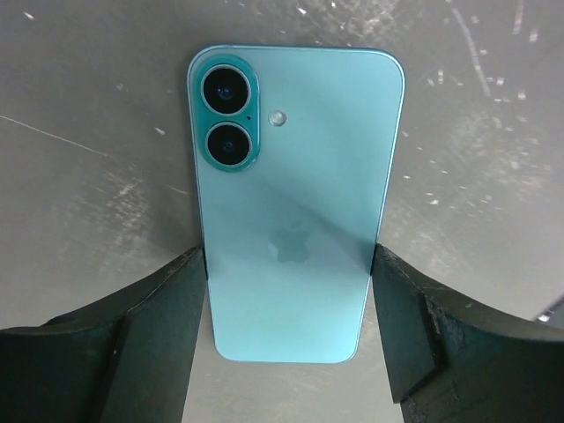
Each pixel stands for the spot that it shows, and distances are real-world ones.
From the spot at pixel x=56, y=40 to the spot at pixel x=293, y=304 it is 132 mm.
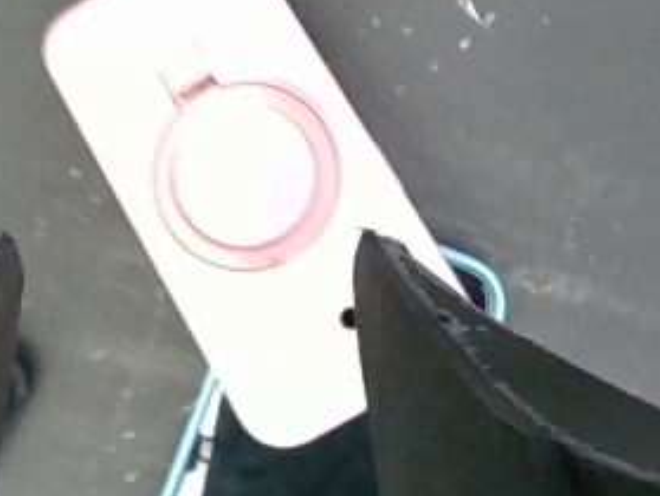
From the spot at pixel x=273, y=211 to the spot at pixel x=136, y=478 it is 104 mm.
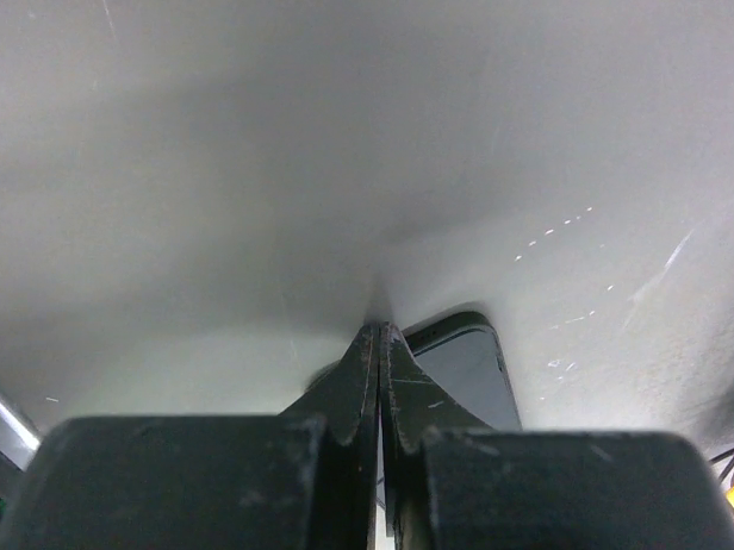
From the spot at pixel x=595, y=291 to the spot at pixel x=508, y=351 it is 38 mm.
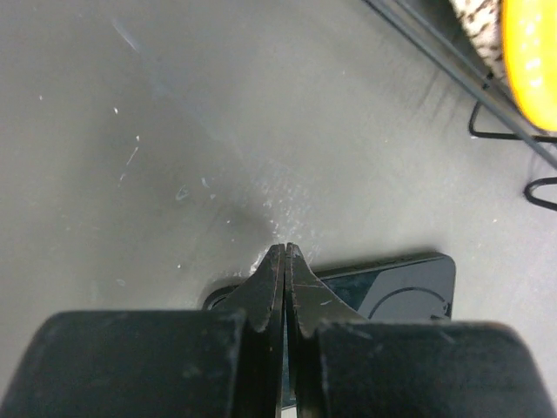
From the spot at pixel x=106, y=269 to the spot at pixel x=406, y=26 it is 175 mm.
